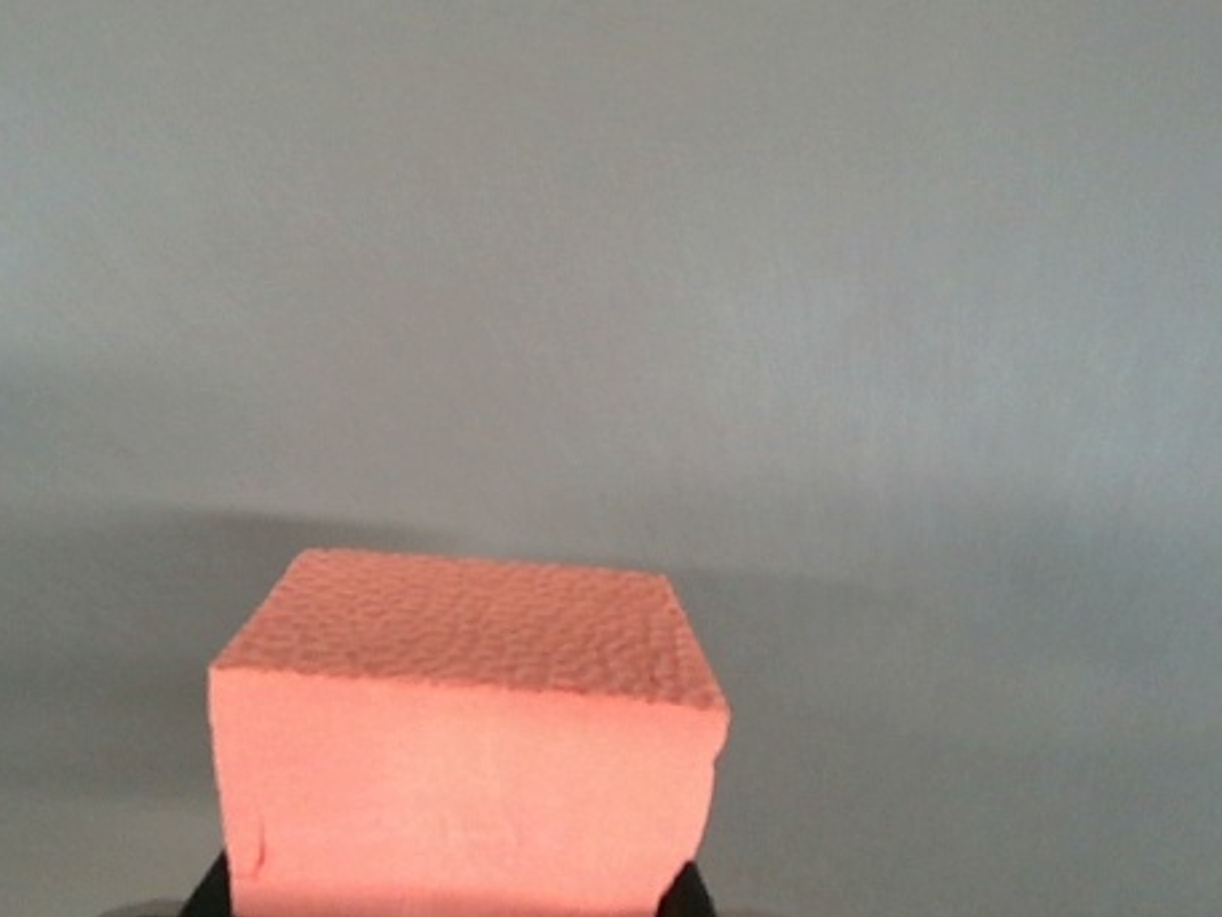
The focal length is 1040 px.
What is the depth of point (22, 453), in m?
0.25
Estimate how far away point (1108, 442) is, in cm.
27.0
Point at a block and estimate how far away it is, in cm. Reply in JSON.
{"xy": [463, 747], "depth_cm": 13.1}
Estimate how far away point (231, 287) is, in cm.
24.8
